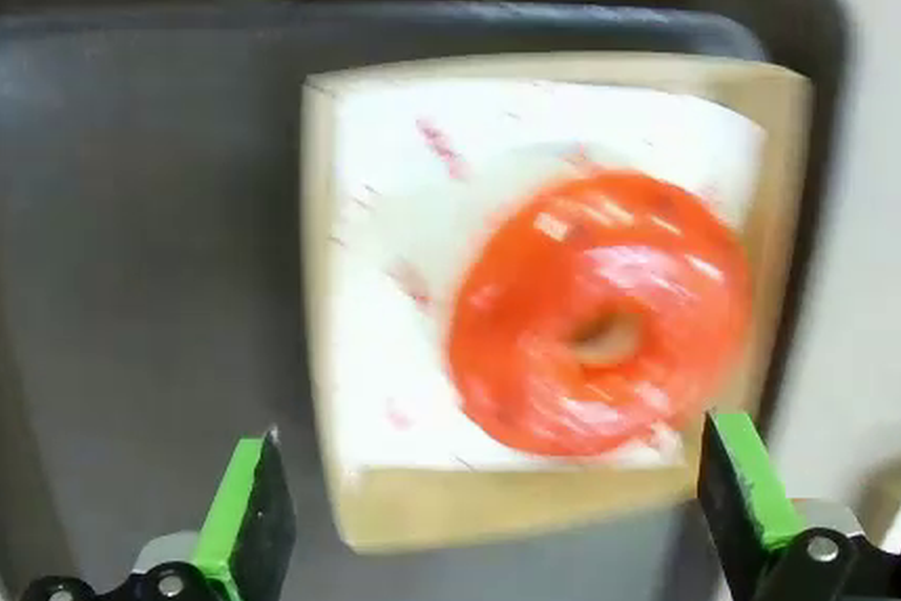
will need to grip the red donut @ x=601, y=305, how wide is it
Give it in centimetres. Maybe 9.0 cm.
